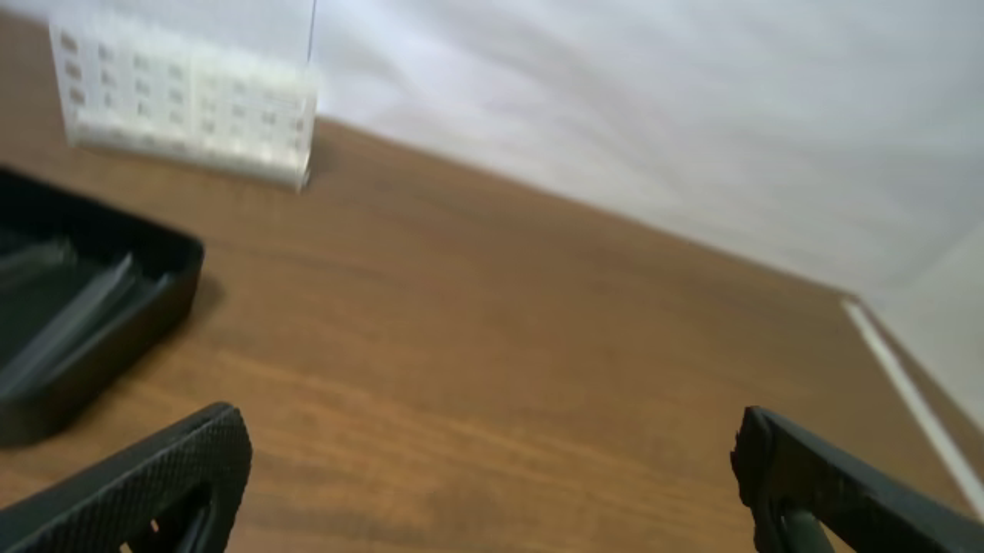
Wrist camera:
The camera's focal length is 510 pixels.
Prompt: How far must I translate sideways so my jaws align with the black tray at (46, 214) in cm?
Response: Left: 27.3 cm

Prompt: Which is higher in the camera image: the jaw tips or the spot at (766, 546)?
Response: The jaw tips

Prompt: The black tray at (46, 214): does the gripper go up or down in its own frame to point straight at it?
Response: Down

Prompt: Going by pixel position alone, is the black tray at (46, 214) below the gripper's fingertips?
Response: No

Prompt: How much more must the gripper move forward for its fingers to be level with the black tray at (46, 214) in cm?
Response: About 20.8 cm

